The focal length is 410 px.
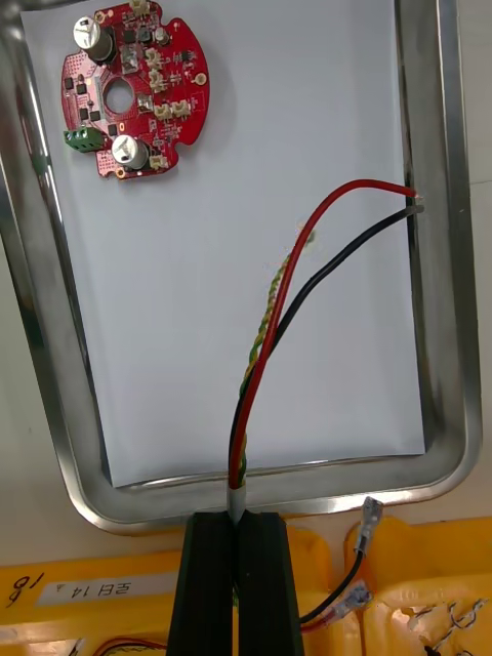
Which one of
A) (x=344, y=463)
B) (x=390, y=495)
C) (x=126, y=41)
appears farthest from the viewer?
(x=344, y=463)

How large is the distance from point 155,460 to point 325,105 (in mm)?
250

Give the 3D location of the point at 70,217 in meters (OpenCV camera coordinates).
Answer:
(-0.104, -0.068, 0.251)

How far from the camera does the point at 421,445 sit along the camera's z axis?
0.264m

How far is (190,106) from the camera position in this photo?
222mm

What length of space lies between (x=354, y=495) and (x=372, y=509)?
1.5cm

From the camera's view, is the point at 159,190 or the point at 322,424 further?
the point at 322,424

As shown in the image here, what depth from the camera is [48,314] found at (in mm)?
240

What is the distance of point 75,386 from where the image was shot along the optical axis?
0.256 m

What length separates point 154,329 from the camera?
261 millimetres

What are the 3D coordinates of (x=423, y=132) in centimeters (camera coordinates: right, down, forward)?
(10.3, -10.8, 22.2)

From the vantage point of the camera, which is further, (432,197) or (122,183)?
(122,183)

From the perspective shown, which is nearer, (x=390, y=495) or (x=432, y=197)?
(x=432, y=197)

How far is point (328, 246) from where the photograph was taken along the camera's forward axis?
0.248 m

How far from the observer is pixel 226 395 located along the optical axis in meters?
0.267

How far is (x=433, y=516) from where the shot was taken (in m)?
0.282

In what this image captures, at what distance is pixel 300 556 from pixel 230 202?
0.233 metres

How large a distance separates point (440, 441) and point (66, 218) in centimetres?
27.6

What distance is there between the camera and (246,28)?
22.8 cm

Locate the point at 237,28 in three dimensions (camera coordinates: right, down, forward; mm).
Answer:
(0, -171, 228)

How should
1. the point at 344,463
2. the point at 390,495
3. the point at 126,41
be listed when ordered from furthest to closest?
the point at 344,463 → the point at 390,495 → the point at 126,41

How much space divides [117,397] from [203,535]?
0.191 m

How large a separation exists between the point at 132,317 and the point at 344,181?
155mm
